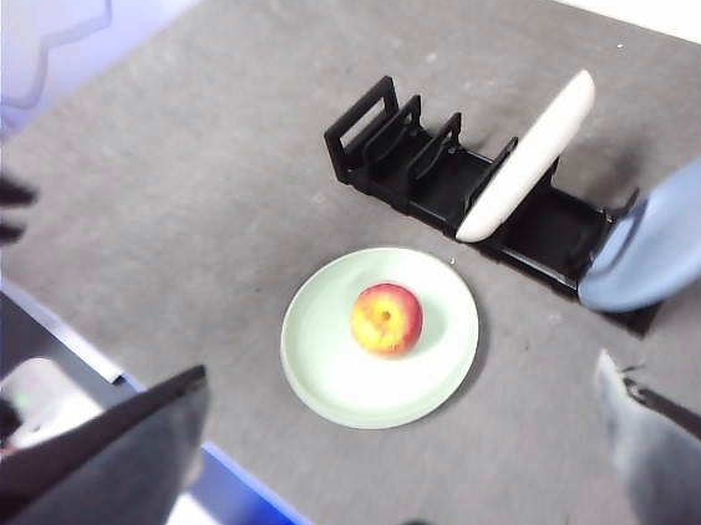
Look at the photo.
Give me the range from the camera to the apple at <387, 319>. Tell me briefly. Around 52.8 cm.
For alignment with the apple at <387, 319>, would you move the gripper left or right? Tell me briefly. Left.
